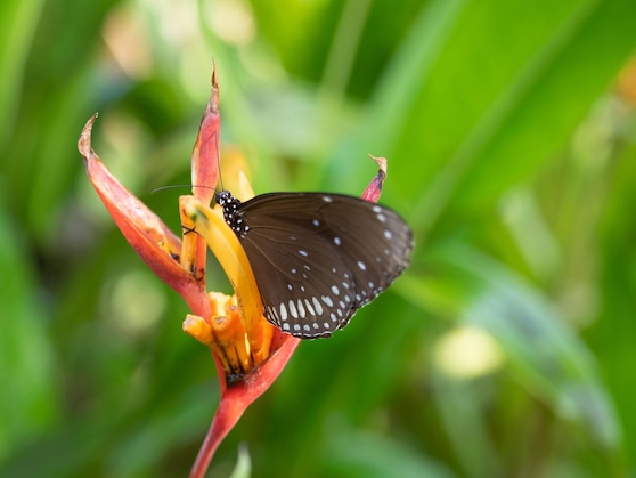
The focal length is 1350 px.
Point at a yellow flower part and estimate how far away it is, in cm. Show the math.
Pixel: (228, 312)
Endpoints: (194, 197), (249, 371)
Apparent size = sqrt((249 - 194)^2 + (371 - 197)^2) = 182 px
True size: about 4.4 cm
Distance = focal length * true size / apparent size = 1350 * 4.4 / 182 = 32.6 cm
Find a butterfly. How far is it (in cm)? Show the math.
Pixel: (318, 254)
Endpoints: (225, 220), (402, 270)
Apparent size = sqrt((402 - 225)^2 + (270 - 220)^2) = 184 px
True size: about 4.8 cm
Distance = focal length * true size / apparent size = 1350 * 4.8 / 184 = 35.2 cm
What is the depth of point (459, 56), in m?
0.547
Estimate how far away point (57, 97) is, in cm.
69.8
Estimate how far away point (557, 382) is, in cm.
50.3
